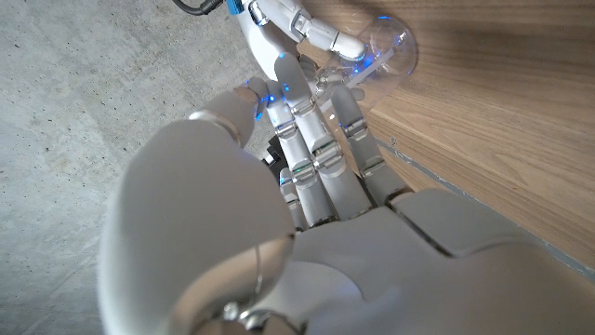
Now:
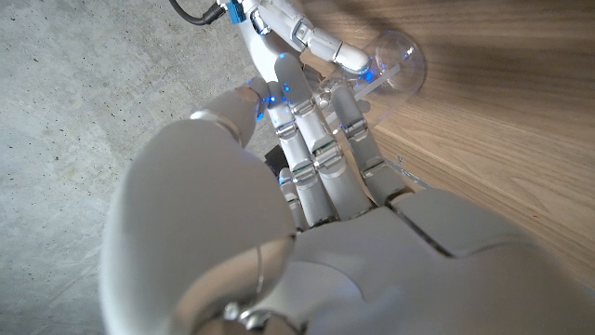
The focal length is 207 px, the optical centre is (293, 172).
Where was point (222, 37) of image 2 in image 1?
[213, 20]
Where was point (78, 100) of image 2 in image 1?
[65, 89]
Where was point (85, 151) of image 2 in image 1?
[76, 141]
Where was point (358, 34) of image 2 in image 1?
[354, 18]
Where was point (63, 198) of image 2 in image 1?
[57, 190]
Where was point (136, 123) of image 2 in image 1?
[127, 111]
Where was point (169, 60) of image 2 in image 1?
[159, 45]
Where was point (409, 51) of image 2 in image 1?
[402, 36]
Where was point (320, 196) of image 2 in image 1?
moved
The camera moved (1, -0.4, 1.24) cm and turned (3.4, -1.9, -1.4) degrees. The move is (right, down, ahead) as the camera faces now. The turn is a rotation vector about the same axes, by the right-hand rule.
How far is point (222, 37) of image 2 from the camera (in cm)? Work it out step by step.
In image 1: (213, 20)
Lens distortion: small, but non-square pixels can throw off triangulation
Depth ~ 66.1 cm
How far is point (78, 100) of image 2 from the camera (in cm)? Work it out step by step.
In image 1: (65, 89)
Lens distortion: small, but non-square pixels can throw off triangulation
Depth ~ 58.9 cm
